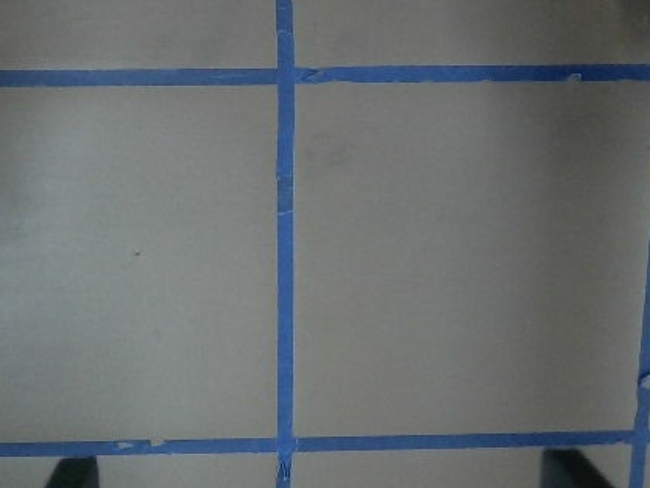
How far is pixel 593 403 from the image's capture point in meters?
0.50

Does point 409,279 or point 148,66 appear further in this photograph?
point 409,279

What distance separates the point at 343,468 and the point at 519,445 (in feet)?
0.39

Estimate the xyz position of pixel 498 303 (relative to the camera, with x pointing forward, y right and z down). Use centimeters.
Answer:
(47.7, 11.0, 3.7)

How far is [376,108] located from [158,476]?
277 mm

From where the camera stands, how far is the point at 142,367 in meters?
0.46

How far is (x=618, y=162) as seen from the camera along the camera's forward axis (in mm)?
466

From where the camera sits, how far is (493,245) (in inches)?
18.44

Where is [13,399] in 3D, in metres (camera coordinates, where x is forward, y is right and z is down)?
(0.456, -0.200, 0.101)

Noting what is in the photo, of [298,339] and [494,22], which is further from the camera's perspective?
[298,339]

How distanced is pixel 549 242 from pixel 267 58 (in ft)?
0.69

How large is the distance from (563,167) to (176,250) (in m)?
0.24

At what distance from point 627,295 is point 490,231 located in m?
0.10

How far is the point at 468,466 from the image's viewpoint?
0.50 m

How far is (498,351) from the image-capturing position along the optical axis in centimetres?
48.4

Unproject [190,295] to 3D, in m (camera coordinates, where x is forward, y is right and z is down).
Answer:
(0.454, -0.084, 0.033)

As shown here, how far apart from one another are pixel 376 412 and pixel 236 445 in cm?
9.4

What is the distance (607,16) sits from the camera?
1.462 ft

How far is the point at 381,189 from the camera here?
453mm

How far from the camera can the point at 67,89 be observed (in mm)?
419
